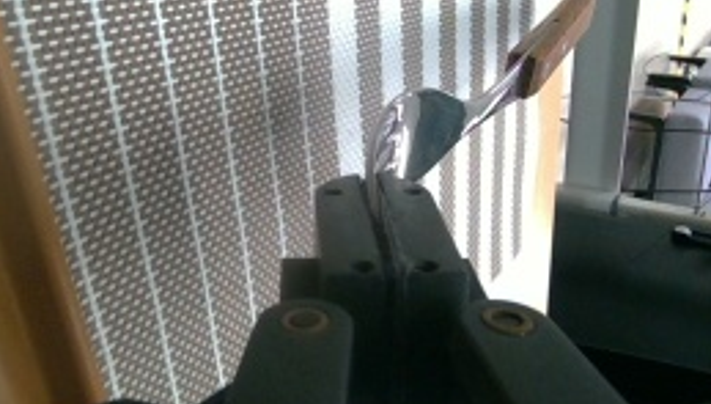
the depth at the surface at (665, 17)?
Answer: 3.13 m.
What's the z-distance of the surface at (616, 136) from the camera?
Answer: 1.72 m.
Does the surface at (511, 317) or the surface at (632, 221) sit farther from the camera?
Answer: The surface at (632, 221).
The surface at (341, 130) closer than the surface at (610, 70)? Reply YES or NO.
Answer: YES.
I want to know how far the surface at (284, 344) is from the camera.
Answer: 0.07 m.
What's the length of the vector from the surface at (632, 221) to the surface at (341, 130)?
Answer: 1.91 m.
